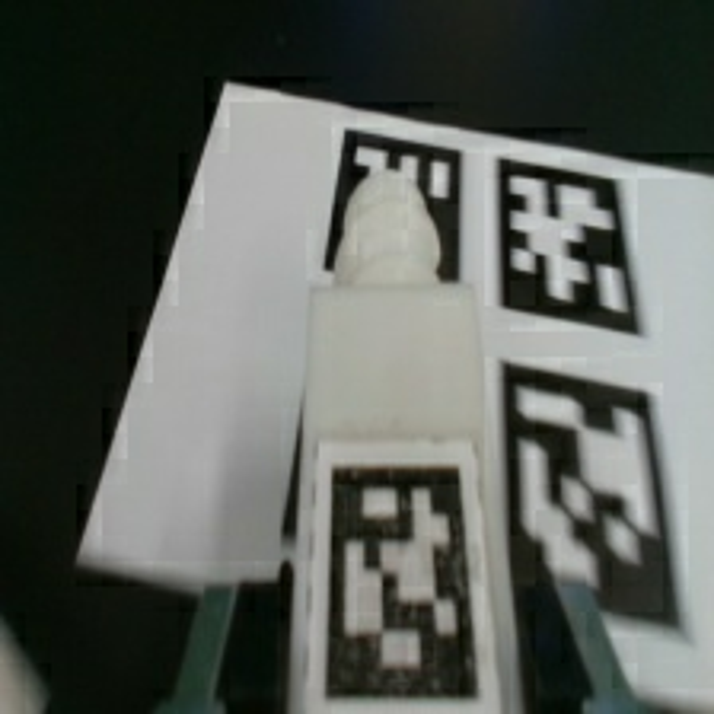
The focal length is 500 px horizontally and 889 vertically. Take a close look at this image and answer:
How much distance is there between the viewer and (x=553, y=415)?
0.157 m

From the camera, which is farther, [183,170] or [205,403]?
[183,170]

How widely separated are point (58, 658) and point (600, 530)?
5.62 inches

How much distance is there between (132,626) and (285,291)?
0.075m

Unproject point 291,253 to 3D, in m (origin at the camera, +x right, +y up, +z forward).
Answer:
(-0.025, 0.020, 0.179)

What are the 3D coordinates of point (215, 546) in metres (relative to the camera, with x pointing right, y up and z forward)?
(-0.039, -0.030, 0.135)

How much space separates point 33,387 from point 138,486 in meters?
0.042

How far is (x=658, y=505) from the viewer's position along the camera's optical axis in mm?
146

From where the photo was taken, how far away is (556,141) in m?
0.212

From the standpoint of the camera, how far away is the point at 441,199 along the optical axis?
0.194m

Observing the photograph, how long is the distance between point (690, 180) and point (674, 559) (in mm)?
109

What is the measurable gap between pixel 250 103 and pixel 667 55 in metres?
0.199

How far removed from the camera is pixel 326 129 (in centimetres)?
20.9

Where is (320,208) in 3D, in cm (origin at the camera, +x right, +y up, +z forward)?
(-1.6, 3.0, 18.9)

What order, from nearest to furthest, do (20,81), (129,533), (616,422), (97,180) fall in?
1. (129,533)
2. (616,422)
3. (97,180)
4. (20,81)

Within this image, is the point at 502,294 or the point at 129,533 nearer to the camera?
the point at 129,533

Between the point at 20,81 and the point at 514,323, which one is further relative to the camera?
the point at 20,81

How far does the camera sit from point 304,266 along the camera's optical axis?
0.177 meters

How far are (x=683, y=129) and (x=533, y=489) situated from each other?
0.141 metres

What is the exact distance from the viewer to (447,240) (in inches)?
7.30

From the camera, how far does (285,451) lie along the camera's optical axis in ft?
0.485

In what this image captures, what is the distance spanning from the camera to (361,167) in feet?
0.655

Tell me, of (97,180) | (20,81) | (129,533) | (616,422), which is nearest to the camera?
(129,533)
